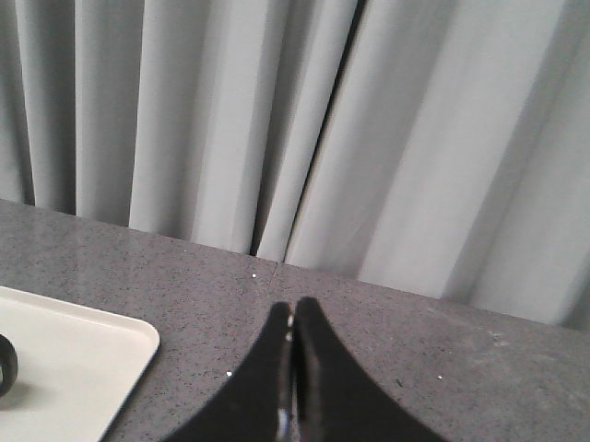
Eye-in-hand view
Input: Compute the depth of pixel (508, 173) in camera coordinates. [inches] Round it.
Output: Along the camera's viewing axis, pixel (508, 173) is 23 inches out.
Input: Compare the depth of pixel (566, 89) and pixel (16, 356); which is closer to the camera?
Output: Of pixel (566, 89) and pixel (16, 356), nearest the camera position is pixel (16, 356).
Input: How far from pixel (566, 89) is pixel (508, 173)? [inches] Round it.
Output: The actual distance between pixel (508, 173) and pixel (566, 89) is close to 5 inches.
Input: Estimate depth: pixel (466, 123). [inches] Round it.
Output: Looking through the camera, pixel (466, 123) is about 23 inches away.
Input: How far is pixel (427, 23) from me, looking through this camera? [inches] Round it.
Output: From where the picture was taken, pixel (427, 23) is about 22 inches away.
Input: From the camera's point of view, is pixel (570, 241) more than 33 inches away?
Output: No
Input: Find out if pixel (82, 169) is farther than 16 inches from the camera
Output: Yes
